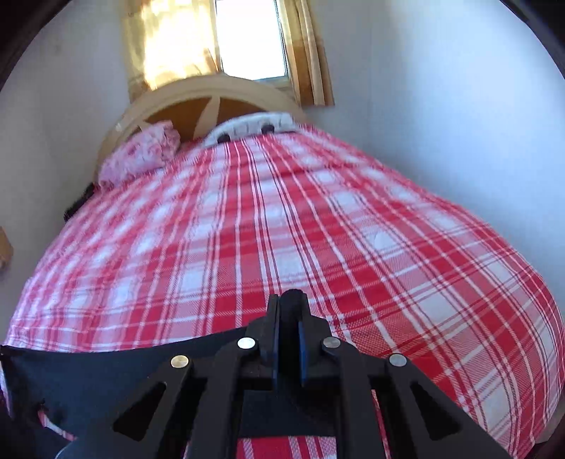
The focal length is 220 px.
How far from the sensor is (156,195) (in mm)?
708

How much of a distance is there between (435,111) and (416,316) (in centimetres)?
137.4

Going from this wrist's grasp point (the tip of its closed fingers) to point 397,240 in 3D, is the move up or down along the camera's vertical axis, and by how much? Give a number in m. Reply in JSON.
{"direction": "up", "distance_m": 0.040}

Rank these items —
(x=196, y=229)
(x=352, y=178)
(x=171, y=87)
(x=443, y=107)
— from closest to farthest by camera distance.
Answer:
1. (x=196, y=229)
2. (x=352, y=178)
3. (x=443, y=107)
4. (x=171, y=87)

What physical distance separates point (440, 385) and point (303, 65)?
1791 mm

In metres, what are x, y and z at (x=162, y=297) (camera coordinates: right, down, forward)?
(-0.207, 0.094, 0.324)

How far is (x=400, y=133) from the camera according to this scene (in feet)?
4.36

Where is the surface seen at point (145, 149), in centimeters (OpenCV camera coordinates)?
(-77.7, -52.2, 96.1)

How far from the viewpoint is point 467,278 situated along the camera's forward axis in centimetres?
24.4

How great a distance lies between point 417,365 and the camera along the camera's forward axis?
174mm

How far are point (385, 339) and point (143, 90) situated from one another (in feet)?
6.28

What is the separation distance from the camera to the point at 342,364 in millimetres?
65

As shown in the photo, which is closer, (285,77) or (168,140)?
(168,140)

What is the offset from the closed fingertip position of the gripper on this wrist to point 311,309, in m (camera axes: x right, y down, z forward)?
(0.034, 0.050, 0.147)

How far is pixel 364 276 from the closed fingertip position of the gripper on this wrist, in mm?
211

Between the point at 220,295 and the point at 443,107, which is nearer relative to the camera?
the point at 220,295

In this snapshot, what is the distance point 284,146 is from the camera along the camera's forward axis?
918 mm

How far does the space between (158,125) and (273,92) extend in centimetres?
83.2

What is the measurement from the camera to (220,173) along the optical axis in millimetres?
743

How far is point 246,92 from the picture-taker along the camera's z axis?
127.7cm

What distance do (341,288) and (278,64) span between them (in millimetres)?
1778

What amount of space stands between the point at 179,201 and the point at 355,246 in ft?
1.76

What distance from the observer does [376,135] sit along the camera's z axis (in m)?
1.64

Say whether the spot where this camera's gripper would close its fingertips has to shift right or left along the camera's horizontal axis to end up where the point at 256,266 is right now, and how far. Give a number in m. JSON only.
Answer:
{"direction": "left", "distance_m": 0.047}

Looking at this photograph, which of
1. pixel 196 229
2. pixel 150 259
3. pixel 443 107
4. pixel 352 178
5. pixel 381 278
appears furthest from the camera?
pixel 443 107

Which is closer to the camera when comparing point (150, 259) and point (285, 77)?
point (150, 259)

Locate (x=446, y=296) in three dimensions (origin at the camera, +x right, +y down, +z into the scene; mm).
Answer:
(223, 74, 231)
